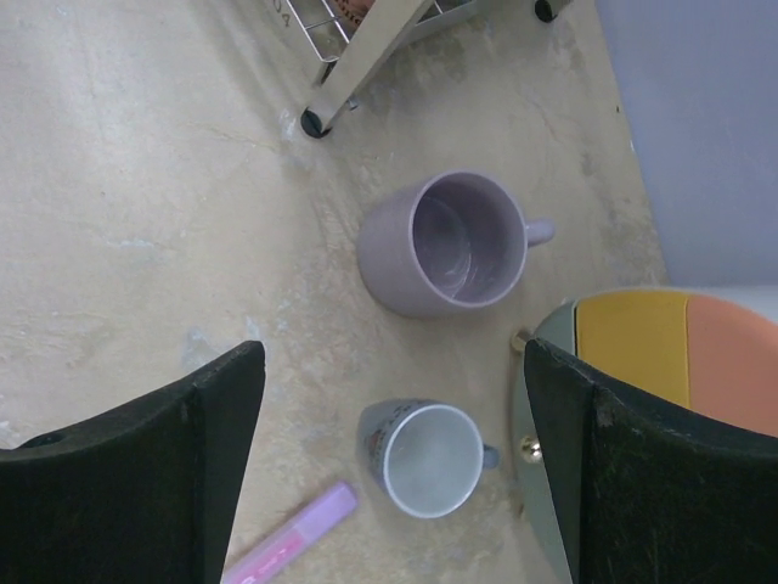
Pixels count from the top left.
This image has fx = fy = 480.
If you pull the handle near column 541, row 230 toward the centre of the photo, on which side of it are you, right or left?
Left.
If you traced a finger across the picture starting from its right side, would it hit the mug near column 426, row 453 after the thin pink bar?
No.
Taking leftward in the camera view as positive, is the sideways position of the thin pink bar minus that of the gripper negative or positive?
Positive.
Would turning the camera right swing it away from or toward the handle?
Toward.
